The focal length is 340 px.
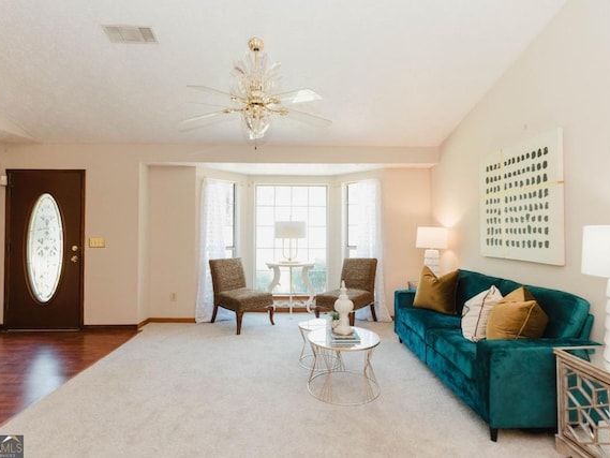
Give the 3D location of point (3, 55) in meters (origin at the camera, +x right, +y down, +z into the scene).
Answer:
(-2.64, -1.52, 2.90)

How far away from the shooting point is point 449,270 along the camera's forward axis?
4.42 meters

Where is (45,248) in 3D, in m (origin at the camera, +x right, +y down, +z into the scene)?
(-3.45, 0.26, 4.40)

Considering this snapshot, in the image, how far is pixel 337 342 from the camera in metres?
2.62

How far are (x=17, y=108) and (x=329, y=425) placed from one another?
449 cm

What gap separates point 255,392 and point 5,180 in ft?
14.2

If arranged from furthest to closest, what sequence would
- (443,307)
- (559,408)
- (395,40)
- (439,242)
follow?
(439,242), (443,307), (395,40), (559,408)

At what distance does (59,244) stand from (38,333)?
1152 mm

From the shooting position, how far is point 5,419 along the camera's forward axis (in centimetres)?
223

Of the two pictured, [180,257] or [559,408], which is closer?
[559,408]

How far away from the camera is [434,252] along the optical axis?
446cm

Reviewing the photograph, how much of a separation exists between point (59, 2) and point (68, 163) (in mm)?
2507

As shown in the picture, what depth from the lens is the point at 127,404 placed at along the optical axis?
245 cm

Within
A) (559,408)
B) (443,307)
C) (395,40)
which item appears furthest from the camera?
(443,307)

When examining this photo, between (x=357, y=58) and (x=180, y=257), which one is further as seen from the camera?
(x=180, y=257)

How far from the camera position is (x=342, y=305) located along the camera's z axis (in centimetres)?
285

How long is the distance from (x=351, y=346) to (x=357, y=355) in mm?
1094

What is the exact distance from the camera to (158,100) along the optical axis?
358cm

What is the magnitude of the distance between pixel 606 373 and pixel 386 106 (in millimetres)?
2987

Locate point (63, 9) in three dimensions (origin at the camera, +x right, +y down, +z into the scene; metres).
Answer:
(-1.82, -1.66, 2.50)

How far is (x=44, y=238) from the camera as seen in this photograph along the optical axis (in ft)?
14.5

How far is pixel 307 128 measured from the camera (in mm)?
4115

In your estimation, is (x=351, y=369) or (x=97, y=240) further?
(x=97, y=240)
